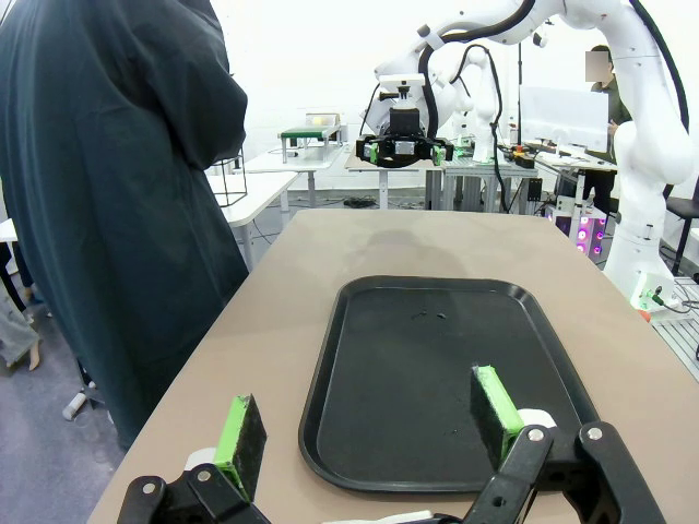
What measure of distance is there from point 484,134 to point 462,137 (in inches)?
16.06

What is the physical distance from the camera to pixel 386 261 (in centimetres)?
64.0

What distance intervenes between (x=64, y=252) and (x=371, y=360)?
37.2 centimetres

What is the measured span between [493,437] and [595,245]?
9.556 ft

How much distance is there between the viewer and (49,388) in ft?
4.66

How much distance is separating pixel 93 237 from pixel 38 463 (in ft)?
4.41

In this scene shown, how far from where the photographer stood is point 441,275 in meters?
0.59

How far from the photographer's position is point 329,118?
2.63m

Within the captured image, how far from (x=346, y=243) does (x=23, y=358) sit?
2.06 meters

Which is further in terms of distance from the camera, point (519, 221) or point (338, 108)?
point (338, 108)

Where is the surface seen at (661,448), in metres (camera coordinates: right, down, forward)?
(0.288, 0.166, 0.256)

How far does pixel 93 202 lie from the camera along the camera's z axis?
15.22 inches

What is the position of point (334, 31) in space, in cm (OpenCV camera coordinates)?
(-13.8, -210.3, 307.7)

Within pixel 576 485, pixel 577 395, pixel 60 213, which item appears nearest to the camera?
pixel 576 485

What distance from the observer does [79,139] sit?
353mm

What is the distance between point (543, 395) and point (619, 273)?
535 mm

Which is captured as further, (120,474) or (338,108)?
(338,108)

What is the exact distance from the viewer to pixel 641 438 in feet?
0.90

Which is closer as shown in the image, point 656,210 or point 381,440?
point 381,440

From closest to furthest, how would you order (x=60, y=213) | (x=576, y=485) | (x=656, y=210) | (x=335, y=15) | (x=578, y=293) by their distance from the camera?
(x=576, y=485) < (x=60, y=213) < (x=578, y=293) < (x=656, y=210) < (x=335, y=15)

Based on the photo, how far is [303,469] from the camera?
0.29m

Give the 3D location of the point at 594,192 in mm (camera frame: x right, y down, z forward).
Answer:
(1810, -562, 2513)

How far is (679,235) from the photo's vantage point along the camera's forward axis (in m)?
2.69
